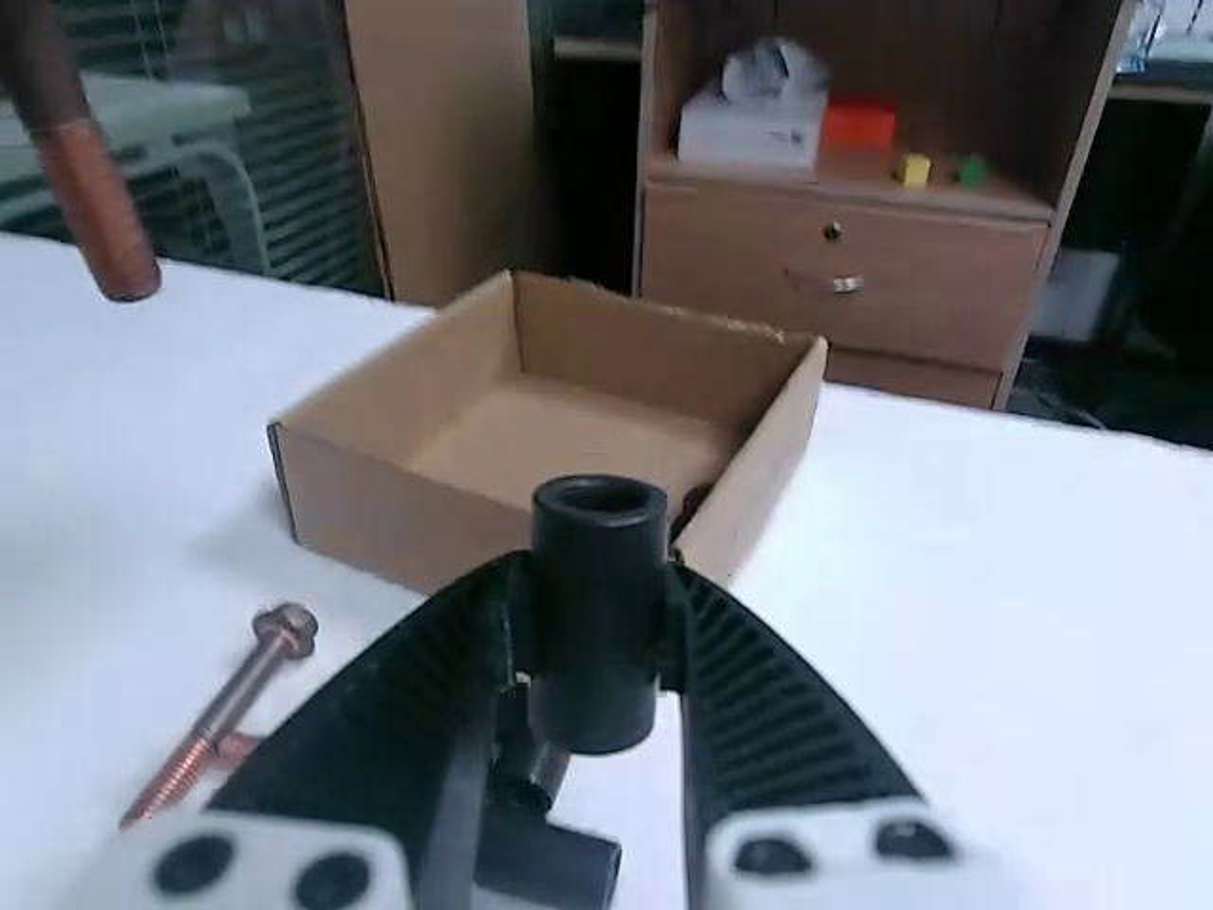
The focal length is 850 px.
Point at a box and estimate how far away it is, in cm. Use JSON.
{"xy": [381, 476], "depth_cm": 27.3}
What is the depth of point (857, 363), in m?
1.240
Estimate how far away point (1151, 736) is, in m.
0.257
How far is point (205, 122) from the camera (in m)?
0.977
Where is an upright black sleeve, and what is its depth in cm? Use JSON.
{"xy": [597, 541], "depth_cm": 11.7}
